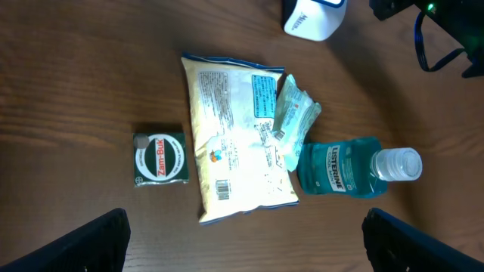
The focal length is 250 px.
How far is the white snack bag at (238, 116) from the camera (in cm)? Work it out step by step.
True size: about 19.4 cm
Edge pixels: (232, 59), (248, 210)
Apparent size = sqrt((248 - 232)^2 + (210 - 59)^2) = 152 px
Depth = focal length * true size / apparent size = 250 * 19.4 / 152 = 31.9 cm
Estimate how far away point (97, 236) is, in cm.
7.4
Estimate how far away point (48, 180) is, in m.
0.27
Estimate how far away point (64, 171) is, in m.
0.28
